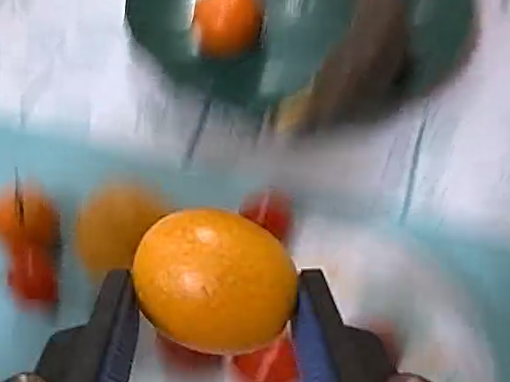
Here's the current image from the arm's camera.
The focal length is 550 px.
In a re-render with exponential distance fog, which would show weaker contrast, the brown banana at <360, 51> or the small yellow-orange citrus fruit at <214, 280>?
the brown banana
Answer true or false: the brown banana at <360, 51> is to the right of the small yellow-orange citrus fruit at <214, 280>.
true
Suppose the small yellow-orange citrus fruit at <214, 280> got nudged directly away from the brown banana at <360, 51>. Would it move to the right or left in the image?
left
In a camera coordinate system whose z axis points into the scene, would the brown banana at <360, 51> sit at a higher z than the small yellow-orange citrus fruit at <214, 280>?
yes
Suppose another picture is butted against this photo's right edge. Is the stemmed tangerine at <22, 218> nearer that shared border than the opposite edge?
no
